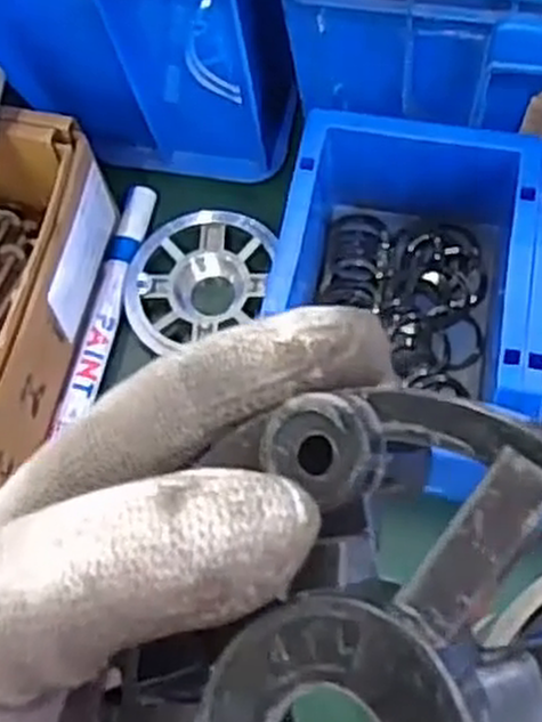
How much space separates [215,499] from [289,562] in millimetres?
11

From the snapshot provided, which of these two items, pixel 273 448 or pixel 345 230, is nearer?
pixel 273 448

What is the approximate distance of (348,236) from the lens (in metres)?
0.444

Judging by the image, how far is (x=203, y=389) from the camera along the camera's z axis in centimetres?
12.4

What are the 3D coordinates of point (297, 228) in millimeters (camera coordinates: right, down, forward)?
(11, -56, 376)

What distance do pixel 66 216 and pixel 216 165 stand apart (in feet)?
0.356

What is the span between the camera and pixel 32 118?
1.290 feet

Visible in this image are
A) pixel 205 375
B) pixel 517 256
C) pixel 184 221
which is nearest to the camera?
pixel 205 375

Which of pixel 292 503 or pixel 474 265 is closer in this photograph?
pixel 292 503

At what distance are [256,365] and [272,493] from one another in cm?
2.5

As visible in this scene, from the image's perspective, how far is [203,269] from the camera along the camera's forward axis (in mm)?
442

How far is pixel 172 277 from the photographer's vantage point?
1.451 feet

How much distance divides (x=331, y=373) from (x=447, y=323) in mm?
314

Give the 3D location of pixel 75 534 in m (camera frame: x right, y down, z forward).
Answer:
(-0.021, 0.018, 0.101)

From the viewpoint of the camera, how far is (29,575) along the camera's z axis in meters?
0.101

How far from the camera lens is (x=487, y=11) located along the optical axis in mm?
332

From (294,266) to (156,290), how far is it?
3.70 inches

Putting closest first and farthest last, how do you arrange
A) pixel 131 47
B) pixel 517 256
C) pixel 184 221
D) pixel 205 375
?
pixel 205 375, pixel 517 256, pixel 131 47, pixel 184 221

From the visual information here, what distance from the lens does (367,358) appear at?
0.408 ft

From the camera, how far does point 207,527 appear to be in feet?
0.325

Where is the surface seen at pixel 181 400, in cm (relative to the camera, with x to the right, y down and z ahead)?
(-1.2, 0.5, 12.4)

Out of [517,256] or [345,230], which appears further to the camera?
[345,230]

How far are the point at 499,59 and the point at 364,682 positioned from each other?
302 millimetres
